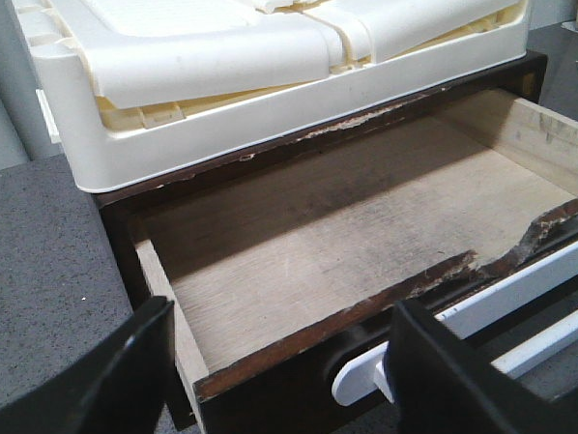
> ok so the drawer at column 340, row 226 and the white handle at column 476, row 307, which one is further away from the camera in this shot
the drawer
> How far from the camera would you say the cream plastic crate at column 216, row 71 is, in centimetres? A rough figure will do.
about 24 centimetres
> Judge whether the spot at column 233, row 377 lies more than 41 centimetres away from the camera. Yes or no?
no
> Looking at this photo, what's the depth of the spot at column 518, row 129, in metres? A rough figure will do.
about 0.38 metres
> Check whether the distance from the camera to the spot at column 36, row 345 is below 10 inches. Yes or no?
no
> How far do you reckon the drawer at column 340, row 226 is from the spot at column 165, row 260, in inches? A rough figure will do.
about 5 inches
